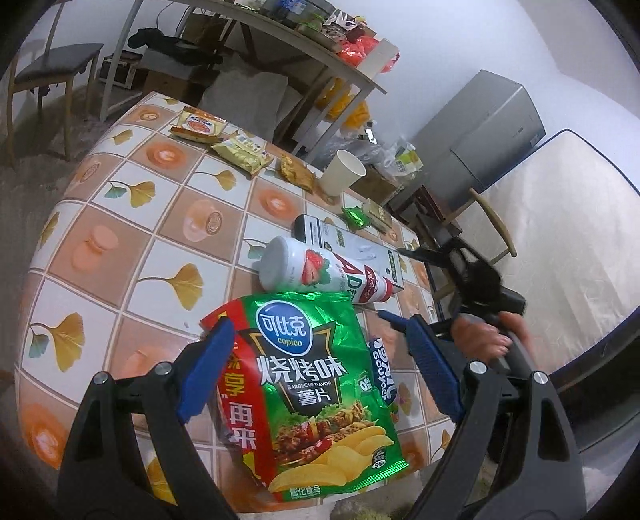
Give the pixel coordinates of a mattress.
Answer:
(568, 224)

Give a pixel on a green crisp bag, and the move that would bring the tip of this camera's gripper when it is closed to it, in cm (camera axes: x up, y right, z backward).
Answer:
(320,384), offset (-6.8, -0.1, -4.4)

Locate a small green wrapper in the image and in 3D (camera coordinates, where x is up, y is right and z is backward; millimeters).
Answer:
(356, 216), at (75, 69, -480)

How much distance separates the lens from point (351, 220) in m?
0.483

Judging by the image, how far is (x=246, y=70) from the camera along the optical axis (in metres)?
1.067

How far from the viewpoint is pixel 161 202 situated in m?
0.251

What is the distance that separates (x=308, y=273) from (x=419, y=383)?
26.7 cm

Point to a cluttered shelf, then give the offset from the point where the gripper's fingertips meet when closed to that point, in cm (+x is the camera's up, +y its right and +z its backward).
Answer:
(304, 44), offset (74.6, -5.7, -47.5)

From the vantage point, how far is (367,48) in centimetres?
80.3

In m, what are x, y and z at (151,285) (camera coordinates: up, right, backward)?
(-0.029, -0.164, -0.194)

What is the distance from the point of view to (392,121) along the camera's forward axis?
198.8 centimetres

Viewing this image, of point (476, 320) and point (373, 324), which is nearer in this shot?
point (476, 320)

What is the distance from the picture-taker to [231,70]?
3.052 ft

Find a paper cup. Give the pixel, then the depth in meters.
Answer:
[344,176], 0.462 meters

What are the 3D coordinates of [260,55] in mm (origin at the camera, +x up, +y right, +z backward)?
(1416, -434, -1282)

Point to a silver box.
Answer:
(352, 248)

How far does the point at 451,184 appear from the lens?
5.838 feet

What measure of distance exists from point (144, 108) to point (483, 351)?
2.090 feet

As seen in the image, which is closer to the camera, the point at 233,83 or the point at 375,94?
the point at 233,83

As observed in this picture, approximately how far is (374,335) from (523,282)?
1.430m

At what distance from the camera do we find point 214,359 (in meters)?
0.090

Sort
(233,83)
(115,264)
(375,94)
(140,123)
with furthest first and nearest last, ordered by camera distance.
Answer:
1. (375,94)
2. (233,83)
3. (140,123)
4. (115,264)

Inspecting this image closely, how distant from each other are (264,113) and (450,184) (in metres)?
1.518
